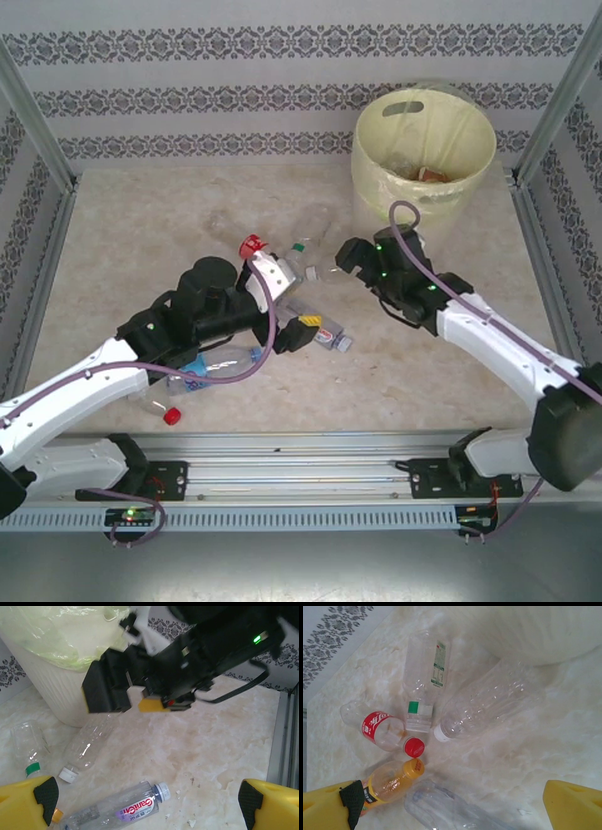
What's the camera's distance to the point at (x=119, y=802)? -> 34.5 cm
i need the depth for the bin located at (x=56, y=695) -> 37.8 cm
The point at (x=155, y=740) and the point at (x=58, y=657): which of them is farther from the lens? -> The point at (x=155, y=740)
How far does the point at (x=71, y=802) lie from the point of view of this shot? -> 34.7 cm
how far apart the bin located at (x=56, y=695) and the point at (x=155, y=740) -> 23.8 cm
